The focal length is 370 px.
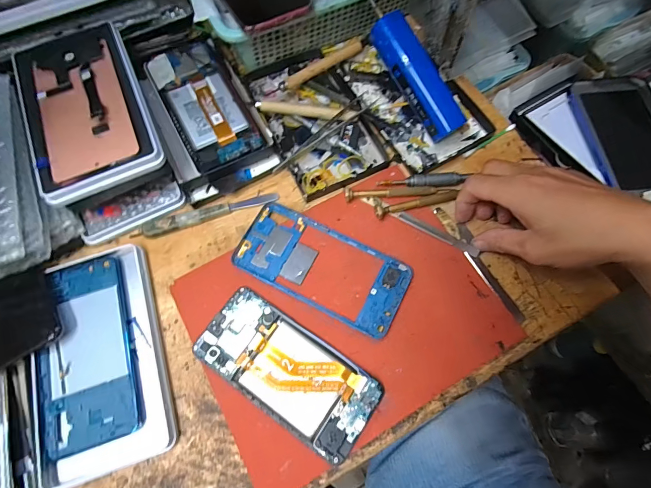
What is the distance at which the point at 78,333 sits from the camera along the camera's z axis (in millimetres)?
327

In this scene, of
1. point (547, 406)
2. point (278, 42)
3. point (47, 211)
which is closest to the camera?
point (47, 211)

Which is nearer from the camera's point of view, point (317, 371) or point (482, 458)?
point (317, 371)

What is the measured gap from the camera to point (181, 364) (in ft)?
1.05

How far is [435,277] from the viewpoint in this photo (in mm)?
335

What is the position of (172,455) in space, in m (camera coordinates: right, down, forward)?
(-0.121, 0.169, 0.295)

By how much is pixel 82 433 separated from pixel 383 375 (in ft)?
0.81

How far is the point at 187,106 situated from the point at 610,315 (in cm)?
55.9

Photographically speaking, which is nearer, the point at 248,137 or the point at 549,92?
the point at 248,137

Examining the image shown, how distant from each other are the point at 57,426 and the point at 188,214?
0.665 feet

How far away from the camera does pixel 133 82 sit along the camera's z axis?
1.111 ft

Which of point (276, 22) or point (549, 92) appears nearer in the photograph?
point (276, 22)

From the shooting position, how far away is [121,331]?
0.32m

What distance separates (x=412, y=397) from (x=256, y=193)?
241mm

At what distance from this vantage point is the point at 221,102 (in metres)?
0.38

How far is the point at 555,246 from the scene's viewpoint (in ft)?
0.89

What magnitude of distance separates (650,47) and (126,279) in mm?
737

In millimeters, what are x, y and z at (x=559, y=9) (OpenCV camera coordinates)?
(344, -345, 531)

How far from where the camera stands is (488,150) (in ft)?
1.27

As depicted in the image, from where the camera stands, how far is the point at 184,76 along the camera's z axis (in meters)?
0.39

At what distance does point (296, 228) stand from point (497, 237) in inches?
7.24

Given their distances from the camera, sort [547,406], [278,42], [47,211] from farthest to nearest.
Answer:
[547,406], [278,42], [47,211]

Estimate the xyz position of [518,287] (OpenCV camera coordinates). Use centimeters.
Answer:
(17.9, 4.0, 33.6)
